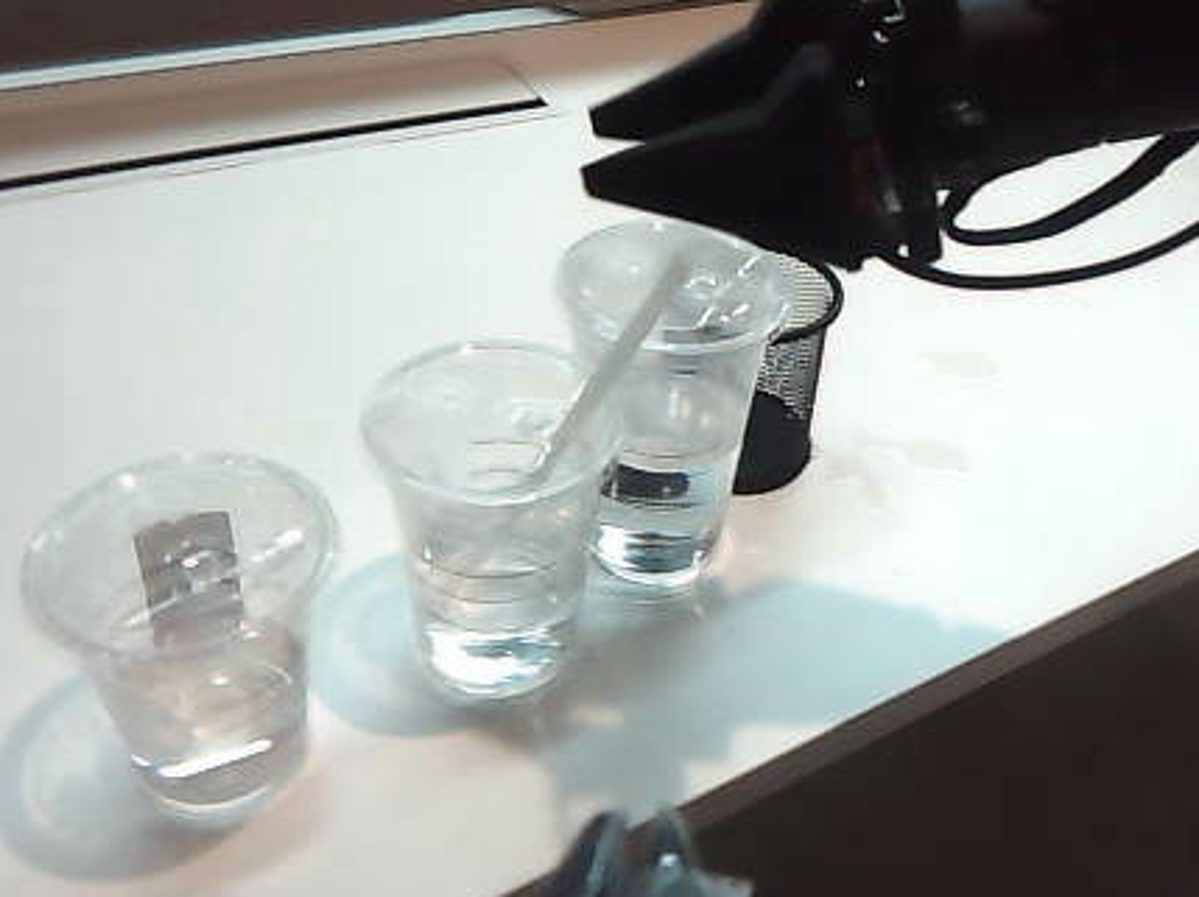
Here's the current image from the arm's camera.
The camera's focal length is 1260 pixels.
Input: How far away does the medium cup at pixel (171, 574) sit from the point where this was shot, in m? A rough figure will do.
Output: 0.42 meters
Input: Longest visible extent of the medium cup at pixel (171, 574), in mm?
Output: 123 millimeters
